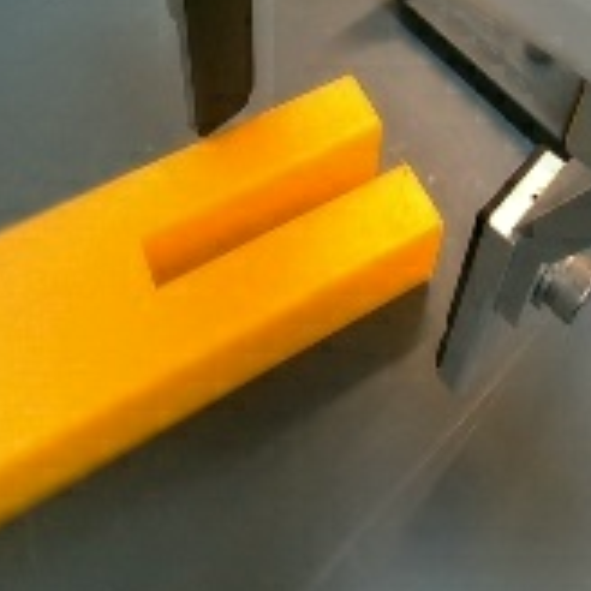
camera depth of point <372, 448> ... 15 cm
farther object (point <502, 509> | point <463, 192>) ... Point <463, 192>
lens-to-point <326, 48> distance ... 22 cm
point <214, 362> camera distance ... 14 cm
camera range to point <423, 380> ... 16 cm
measured depth of point <434, 311> ... 17 cm
Euclidean point <214, 362>–point <326, 48> ... 12 cm
